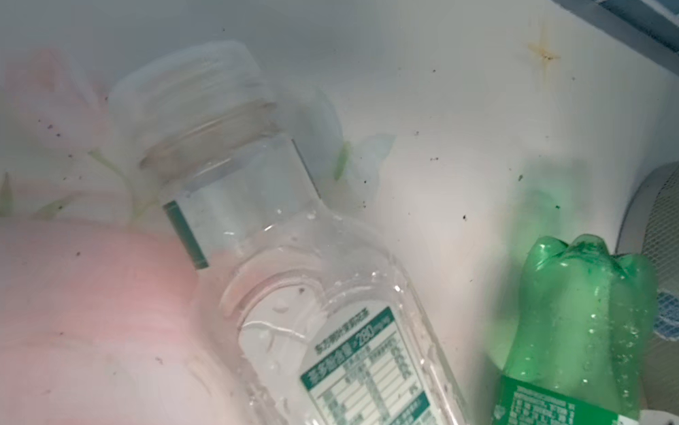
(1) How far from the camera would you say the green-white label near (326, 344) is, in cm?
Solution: 12.2
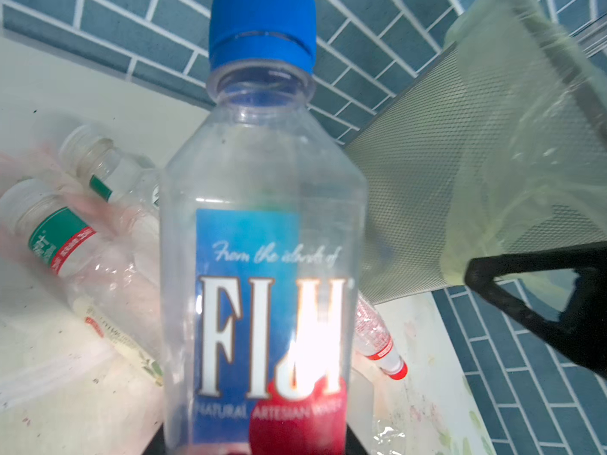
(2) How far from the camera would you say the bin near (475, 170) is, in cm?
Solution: 27.1
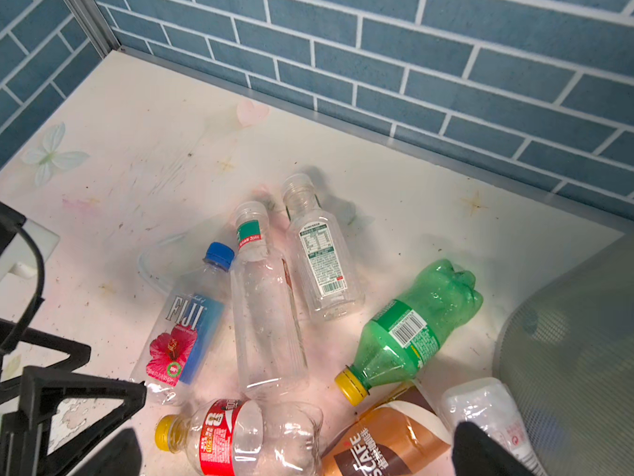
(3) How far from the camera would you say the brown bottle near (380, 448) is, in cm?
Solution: 25.2
